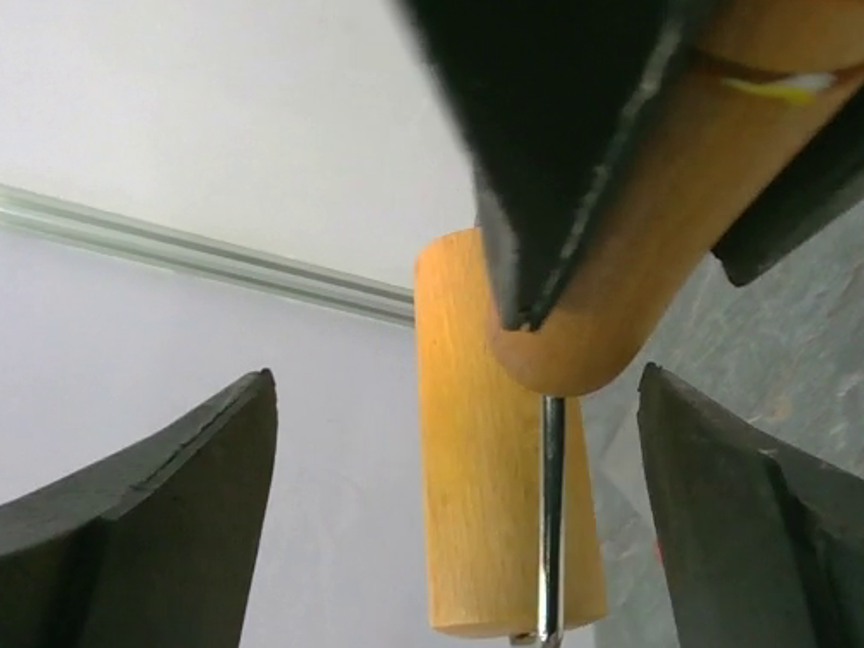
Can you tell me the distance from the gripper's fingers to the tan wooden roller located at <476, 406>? 1.5 cm
